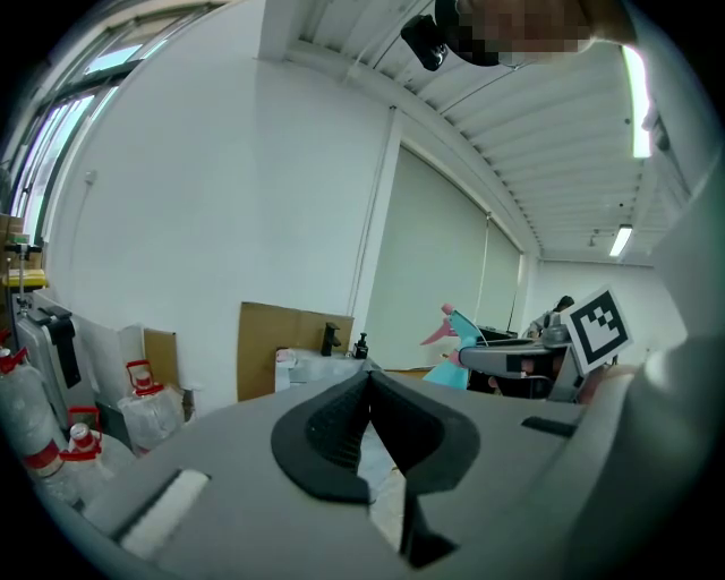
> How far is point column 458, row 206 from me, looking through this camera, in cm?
173
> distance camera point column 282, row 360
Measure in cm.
63
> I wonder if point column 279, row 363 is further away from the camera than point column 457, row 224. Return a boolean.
False
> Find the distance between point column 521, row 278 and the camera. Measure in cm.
294
